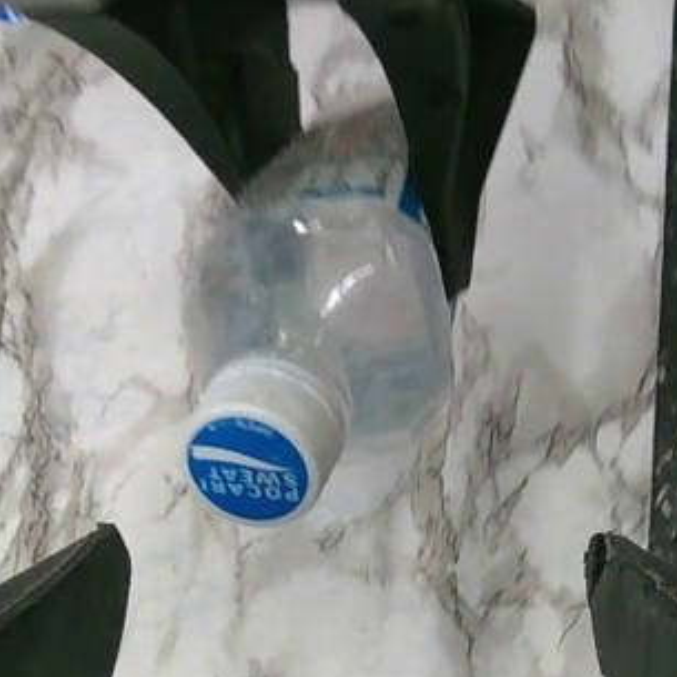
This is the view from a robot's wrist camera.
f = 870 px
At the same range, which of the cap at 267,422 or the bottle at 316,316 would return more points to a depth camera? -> The bottle.
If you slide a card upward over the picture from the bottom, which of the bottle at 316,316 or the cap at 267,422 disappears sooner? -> The cap.
